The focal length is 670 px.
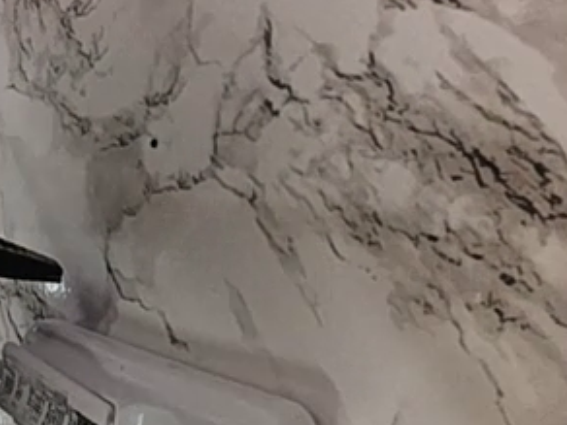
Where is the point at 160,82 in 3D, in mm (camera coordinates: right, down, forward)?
(-40, -43, 215)

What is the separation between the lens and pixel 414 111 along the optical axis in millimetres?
144

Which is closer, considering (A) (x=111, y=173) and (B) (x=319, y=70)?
(B) (x=319, y=70)

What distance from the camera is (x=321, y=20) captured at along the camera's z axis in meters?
0.167

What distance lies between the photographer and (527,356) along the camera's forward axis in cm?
11.9

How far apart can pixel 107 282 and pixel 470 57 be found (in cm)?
14.3

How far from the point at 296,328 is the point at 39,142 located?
0.552 feet

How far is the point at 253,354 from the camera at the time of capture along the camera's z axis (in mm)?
169

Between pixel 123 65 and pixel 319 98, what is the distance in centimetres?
9.9

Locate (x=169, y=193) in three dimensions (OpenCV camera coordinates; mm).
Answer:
(-35, -6, 202)

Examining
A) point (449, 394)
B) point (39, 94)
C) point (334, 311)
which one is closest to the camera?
point (449, 394)

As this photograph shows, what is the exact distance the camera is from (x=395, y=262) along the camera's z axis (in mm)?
143

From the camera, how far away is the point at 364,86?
154 mm

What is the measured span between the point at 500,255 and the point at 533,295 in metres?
0.011

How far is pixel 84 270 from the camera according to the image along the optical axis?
23.4cm

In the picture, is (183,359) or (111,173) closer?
(183,359)

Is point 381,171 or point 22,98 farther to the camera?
point 22,98

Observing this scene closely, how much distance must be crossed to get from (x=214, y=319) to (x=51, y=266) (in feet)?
0.179

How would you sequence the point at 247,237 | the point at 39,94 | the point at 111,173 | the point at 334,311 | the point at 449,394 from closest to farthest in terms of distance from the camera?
the point at 449,394, the point at 334,311, the point at 247,237, the point at 111,173, the point at 39,94

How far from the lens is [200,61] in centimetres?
20.0

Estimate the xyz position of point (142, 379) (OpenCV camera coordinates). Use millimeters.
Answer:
(-37, 45, 172)

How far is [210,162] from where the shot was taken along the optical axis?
19.1 cm

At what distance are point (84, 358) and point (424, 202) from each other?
110 mm
